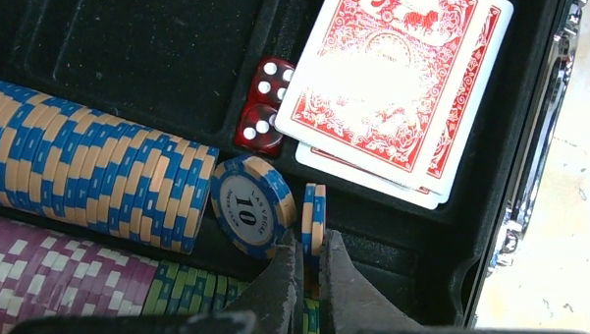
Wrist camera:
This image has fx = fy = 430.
Operator: Which one is closer up, the point at (572, 293) or the blue-and-tan chip located at (314, 214)? Tell me briefly.
Robot: The blue-and-tan chip located at (314, 214), I think.
Operator: need distance the point at (284, 273) to the point at (102, 280)
(Unit: centimeters) Tell me briefly.
Robot: That's roughly 6.7 cm.
Operator: State how much farther from the camera the point at (399, 194) is than the point at (284, 273). (Unit: centimeters) Tell me briefly.
Robot: 6.4 cm farther.
